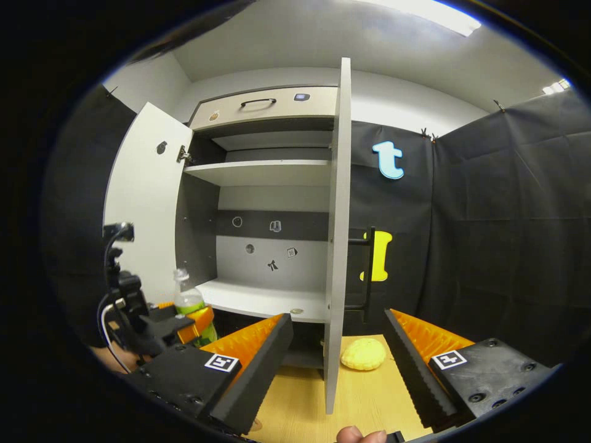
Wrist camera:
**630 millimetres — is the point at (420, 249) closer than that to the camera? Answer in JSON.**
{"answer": false}

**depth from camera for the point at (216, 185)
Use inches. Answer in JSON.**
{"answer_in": 30.8}

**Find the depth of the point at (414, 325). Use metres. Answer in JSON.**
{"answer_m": 0.093}

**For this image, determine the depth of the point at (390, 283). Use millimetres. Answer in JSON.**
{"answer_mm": 966}

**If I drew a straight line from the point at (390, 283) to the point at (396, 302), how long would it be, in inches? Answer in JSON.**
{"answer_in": 6.0}

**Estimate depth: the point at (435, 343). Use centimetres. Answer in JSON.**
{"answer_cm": 6.6}

